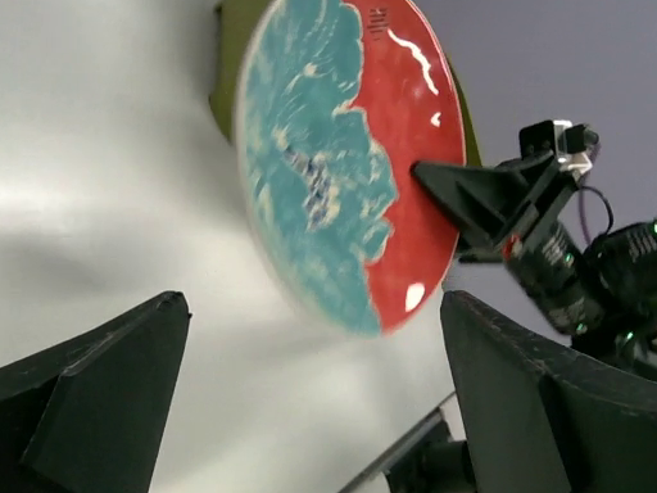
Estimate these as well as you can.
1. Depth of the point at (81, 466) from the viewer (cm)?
Around 8.9 cm
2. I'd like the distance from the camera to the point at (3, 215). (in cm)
Around 29.7 cm
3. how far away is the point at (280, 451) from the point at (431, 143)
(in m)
Around 0.286 m
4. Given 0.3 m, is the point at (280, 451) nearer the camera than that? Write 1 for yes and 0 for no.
0
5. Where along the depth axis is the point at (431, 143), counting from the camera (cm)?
Around 34.2 cm
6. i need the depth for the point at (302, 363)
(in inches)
Around 19.5 in
